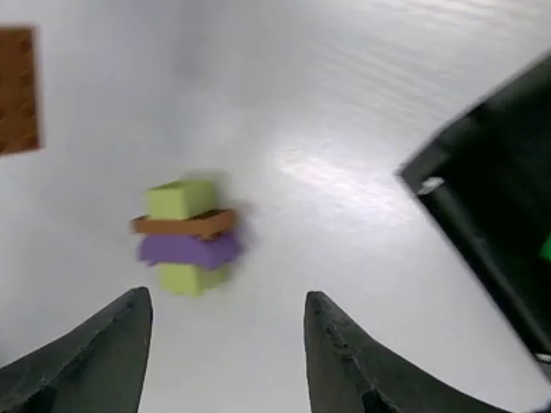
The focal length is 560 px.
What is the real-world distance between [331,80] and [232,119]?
6.7 centimetres

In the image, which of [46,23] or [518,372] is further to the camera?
[46,23]

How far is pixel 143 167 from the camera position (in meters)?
0.382

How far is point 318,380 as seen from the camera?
117 millimetres

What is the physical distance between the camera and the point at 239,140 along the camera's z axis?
0.336 m

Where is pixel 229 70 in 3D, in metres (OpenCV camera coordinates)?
(-0.027, -0.078, 0.328)

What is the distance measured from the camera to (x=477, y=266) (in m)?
0.246

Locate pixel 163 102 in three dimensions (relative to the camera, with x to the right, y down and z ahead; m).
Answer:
(-0.071, -0.066, 0.359)

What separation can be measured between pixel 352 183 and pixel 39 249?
29.6cm

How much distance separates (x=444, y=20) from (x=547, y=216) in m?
0.101

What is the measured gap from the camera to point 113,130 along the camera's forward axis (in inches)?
15.26

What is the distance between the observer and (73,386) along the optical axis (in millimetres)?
84

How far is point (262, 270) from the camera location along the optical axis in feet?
1.153

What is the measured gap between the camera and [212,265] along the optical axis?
33.7 cm

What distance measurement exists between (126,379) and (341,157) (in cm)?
20.8

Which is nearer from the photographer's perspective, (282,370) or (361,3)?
(361,3)

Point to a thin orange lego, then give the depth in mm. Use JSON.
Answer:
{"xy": [7, 90], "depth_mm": 261}

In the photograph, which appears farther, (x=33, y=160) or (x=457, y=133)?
(x=33, y=160)

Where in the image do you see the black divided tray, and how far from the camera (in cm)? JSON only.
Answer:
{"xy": [493, 163], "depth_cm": 26.7}
